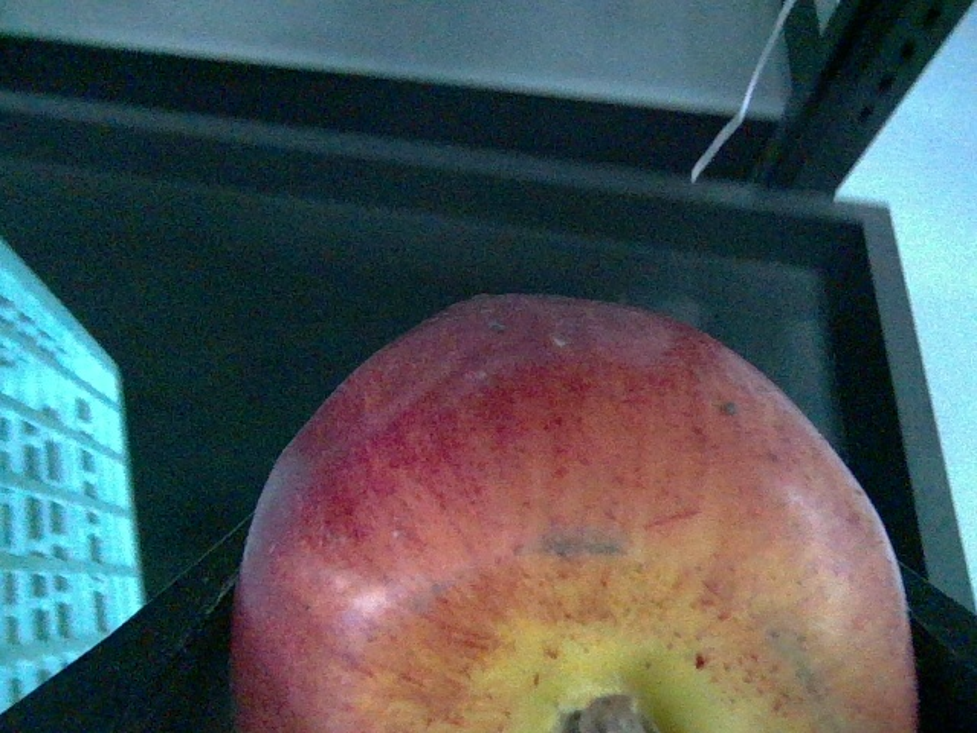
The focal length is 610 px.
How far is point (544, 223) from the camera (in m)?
0.577
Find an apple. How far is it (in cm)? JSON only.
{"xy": [554, 518], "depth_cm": 5.4}
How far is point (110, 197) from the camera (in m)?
0.610
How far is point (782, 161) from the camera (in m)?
0.552
